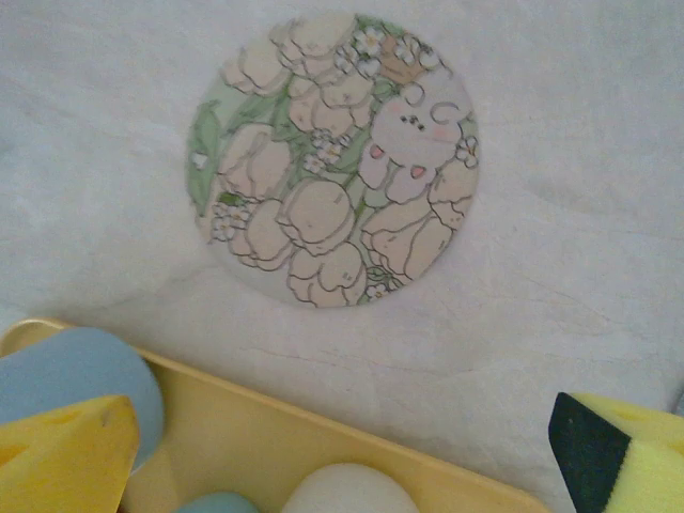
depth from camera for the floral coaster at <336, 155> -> Estimated at 25.4 cm.
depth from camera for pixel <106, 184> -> Estimated at 29.1 cm.
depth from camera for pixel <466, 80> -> Estimated at 23.9 cm.
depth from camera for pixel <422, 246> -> Estimated at 24.2 cm.
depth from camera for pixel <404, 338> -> Estimated at 24.5 cm.
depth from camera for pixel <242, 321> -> Estimated at 26.7 cm.
